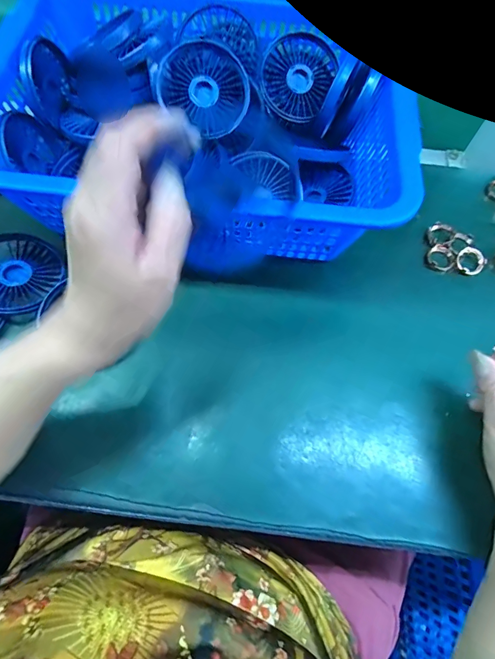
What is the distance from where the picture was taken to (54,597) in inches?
8.69

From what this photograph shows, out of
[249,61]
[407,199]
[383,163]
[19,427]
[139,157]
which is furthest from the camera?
[249,61]

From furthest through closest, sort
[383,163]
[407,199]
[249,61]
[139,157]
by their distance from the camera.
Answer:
1. [249,61]
2. [383,163]
3. [407,199]
4. [139,157]

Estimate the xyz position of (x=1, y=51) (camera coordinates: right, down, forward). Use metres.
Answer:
(-0.222, -0.251, 0.350)

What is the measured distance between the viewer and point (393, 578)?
0.480 meters

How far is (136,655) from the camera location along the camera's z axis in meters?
0.210

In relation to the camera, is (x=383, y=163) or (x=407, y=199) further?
(x=383, y=163)

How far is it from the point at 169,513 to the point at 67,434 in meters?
0.107

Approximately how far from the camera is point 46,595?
22.2cm

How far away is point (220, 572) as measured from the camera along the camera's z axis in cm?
32.2

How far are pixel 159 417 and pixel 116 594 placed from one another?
139mm

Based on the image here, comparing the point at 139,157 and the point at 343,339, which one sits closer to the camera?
the point at 139,157

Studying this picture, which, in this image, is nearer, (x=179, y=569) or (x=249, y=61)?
(x=179, y=569)

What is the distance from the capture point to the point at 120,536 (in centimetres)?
34.0

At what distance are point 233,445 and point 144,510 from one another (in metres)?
0.090

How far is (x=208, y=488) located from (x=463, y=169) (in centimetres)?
45.4

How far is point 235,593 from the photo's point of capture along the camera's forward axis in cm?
31.2

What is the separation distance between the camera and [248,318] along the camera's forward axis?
409 mm

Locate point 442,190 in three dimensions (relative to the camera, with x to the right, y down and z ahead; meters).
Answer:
(0.240, -0.171, 0.478)

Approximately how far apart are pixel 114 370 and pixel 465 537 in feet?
1.058

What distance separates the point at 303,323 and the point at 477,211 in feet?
0.822

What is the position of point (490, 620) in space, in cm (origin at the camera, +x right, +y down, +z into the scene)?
(17.2, 20.6, 27.5)

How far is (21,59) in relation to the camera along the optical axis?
1.174ft
